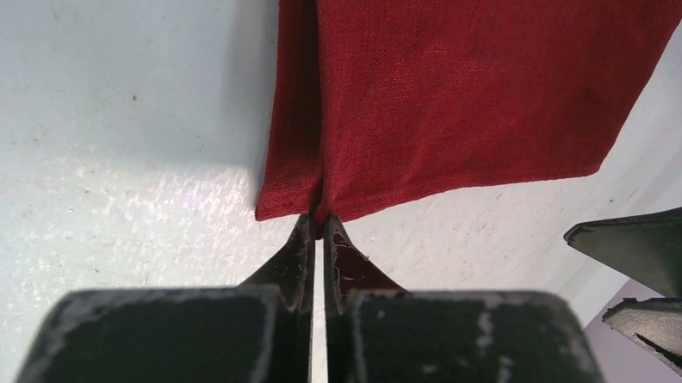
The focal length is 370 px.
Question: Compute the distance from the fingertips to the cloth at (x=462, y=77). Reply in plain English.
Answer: My estimate: 0.096 m.

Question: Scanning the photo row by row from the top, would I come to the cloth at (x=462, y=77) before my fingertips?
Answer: Yes.

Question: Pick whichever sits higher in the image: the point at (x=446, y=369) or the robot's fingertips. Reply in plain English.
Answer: In the image, the robot's fingertips appear higher than the point at (x=446, y=369).

